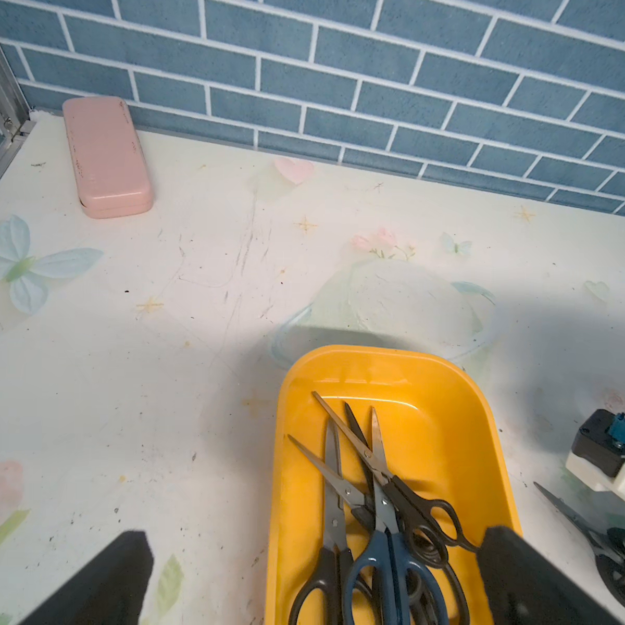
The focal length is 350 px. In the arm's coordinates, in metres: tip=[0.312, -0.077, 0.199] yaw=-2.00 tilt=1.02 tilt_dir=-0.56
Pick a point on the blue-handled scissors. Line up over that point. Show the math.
Blue-handled scissors: at (385, 556)
Going straight down, the gripper lands at: (271, 544)
Gap right in the picture ≈ 0.081 m
Gap up in the picture ≈ -0.006 m
Picture right, in the arm's axes = (cos(yaw), sin(yaw)) = (cos(-2.00), sin(-2.00)) = (-0.416, -0.909)
Picture up, in the arm's axes = (-sin(yaw), cos(yaw)) = (0.909, -0.416)
Move = gap right × picture right + gap up × picture up = 0.081 × (-0.416, -0.909) + (-0.006) × (0.909, -0.416) = (-0.039, -0.071) m
Target = tip + move = (0.312, -0.077) + (-0.039, -0.071) = (0.273, -0.148) m
Distance to move = √((-0.039)² + (-0.071)²) = 0.081 m
Lined up already (within 0.02 m)? 0.081 ≥ 0.02, so no
